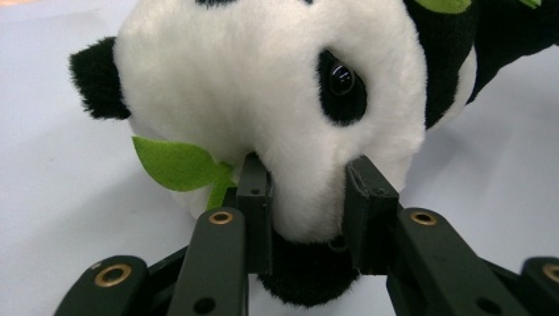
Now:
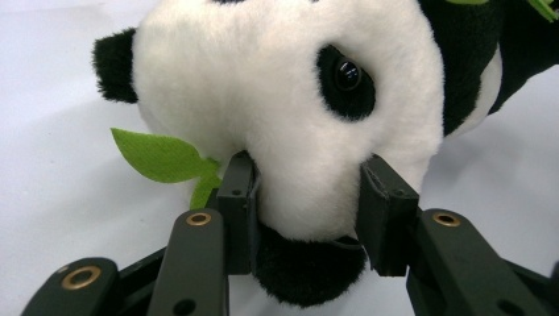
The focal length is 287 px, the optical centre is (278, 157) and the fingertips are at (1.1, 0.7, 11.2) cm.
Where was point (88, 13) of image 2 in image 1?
[85, 20]
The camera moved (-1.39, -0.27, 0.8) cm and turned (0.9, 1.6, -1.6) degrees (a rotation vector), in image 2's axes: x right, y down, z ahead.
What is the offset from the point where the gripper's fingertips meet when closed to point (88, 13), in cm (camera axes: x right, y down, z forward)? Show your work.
Same point in image 1: (85, 20)
Lens distortion: small
Corrected for the turn = (85, 20) rotated by (-0.9, -1.6, 1.6) degrees = (79, 17)
Parallax in x = 79 − 88 = -9 px, too small to triangulate
Depth by eye ≈ 24.2 cm
Right of the camera ≈ -16.2 cm
Down from the camera ≈ -12.3 cm
Offset = (right, down, depth) − fingertips = (-16.2, -12.3, 24.2) − (1.1, 0.7, 11.2) = (-17.3, -13.0, 13.0) cm
Between the fingers? no
